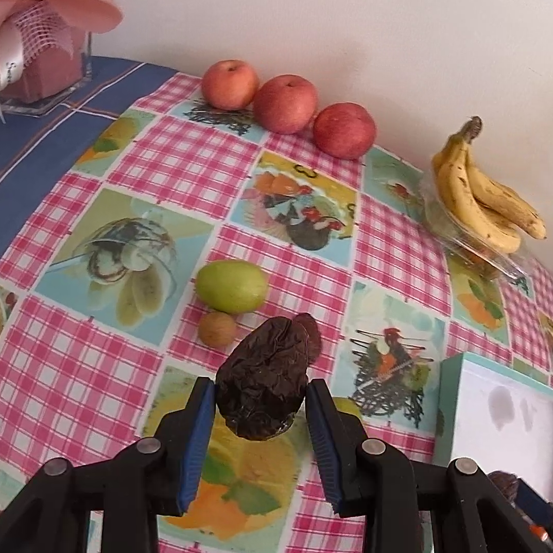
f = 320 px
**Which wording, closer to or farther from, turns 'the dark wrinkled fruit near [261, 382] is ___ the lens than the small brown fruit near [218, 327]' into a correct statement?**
closer to

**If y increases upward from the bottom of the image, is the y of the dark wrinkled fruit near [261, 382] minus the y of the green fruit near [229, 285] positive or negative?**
negative

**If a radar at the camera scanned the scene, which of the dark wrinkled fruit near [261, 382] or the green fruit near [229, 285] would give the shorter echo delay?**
the dark wrinkled fruit

